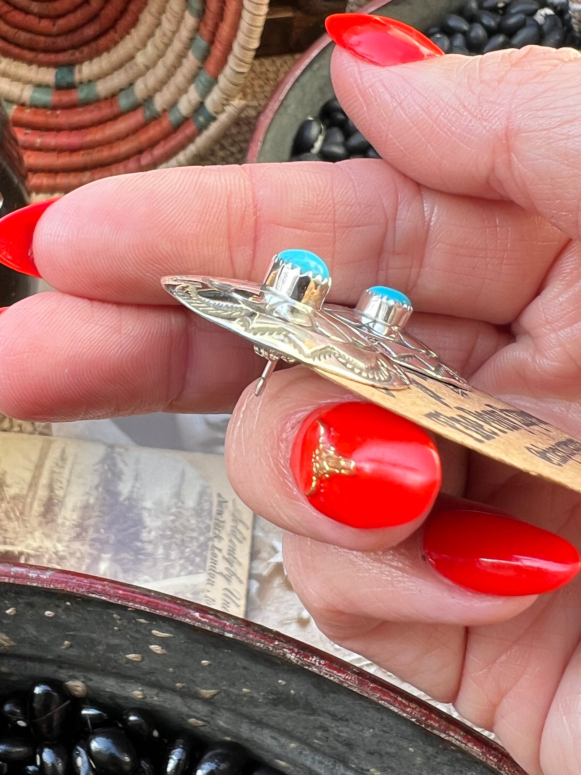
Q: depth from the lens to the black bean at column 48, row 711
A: Approx. 17.6 centimetres.
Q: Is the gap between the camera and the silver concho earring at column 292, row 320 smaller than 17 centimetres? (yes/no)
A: Yes.
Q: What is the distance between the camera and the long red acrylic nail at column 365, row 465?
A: Approx. 11.9 centimetres.
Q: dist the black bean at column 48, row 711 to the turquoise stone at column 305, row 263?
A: Approx. 9.5 centimetres.
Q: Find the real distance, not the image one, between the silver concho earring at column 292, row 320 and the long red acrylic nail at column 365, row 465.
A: Approx. 1.8 centimetres.
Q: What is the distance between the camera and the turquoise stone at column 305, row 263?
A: Approx. 12.1 centimetres.
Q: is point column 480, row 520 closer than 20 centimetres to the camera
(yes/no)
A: Yes.
